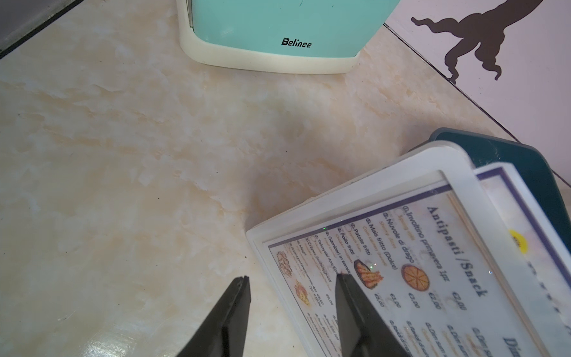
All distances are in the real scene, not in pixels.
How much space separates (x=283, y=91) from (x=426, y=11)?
39.3 centimetres

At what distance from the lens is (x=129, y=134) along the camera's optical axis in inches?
9.39

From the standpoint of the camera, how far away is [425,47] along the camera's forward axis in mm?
497

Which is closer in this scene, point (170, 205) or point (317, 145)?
point (170, 205)

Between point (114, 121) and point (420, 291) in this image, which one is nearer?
point (420, 291)

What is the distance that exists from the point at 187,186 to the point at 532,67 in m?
0.731

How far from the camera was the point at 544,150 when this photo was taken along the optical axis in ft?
1.955

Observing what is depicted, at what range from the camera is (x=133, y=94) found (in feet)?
0.814

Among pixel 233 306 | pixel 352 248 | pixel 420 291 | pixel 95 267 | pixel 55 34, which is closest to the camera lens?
pixel 233 306

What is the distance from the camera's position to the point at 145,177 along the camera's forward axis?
0.772ft

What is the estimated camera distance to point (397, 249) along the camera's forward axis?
130 mm

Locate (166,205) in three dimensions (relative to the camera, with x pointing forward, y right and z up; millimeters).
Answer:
(237, -128, -26)

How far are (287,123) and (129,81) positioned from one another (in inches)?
7.77

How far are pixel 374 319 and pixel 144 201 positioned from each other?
239mm

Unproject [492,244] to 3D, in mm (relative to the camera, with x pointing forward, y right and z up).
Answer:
(97, 94, -28)

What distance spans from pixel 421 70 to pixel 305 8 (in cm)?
37.1

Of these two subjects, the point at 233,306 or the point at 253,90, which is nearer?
the point at 233,306

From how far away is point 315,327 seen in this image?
22.6 centimetres

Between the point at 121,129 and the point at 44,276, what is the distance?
0.139m

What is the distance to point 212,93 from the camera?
0.922ft

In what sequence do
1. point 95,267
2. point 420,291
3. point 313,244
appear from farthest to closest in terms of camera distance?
point 95,267 → point 313,244 → point 420,291

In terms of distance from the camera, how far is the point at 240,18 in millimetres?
229

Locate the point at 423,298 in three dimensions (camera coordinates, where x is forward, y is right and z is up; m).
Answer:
(0.128, 0.082, -0.066)
